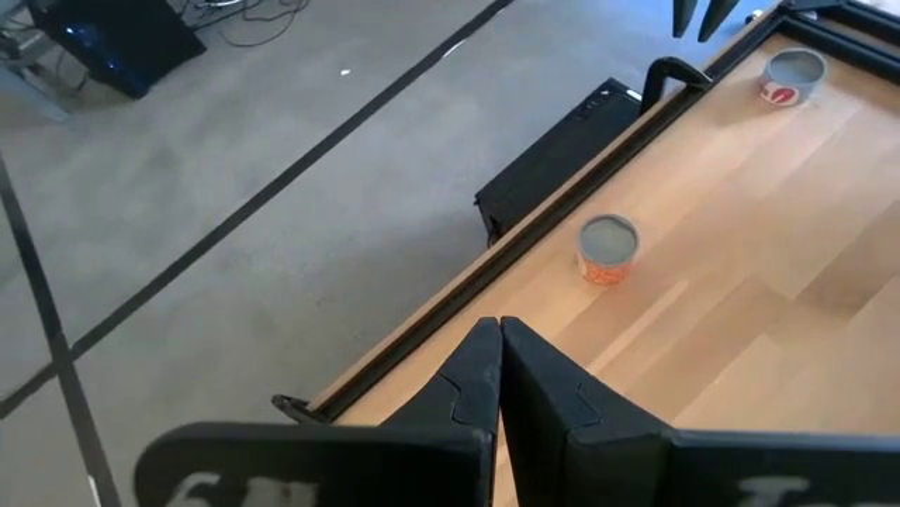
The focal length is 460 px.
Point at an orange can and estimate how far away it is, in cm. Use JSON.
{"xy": [608, 234], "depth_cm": 50.2}
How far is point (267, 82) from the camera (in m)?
2.16
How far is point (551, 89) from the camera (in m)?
1.76
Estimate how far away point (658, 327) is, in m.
0.50
